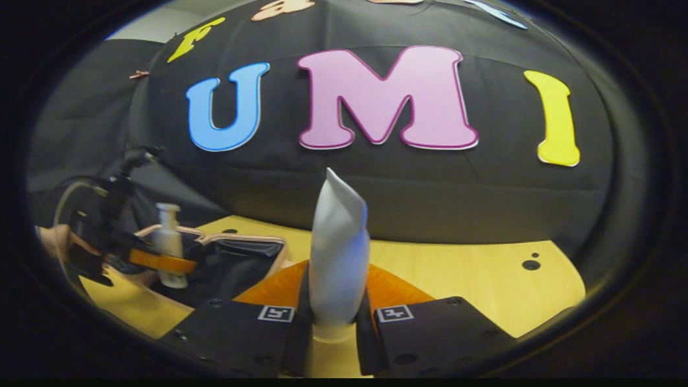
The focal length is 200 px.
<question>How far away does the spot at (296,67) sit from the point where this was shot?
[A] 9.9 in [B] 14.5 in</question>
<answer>B</answer>
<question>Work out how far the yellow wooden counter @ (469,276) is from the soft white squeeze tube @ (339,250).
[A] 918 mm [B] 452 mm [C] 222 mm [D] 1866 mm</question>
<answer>B</answer>
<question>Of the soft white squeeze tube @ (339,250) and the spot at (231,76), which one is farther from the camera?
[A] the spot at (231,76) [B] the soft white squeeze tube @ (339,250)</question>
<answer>A</answer>
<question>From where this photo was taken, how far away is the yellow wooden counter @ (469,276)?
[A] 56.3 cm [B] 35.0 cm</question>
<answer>B</answer>
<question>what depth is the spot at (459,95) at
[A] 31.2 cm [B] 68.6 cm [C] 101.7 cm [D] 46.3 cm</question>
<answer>A</answer>
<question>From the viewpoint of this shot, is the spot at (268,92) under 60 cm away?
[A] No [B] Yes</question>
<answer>B</answer>
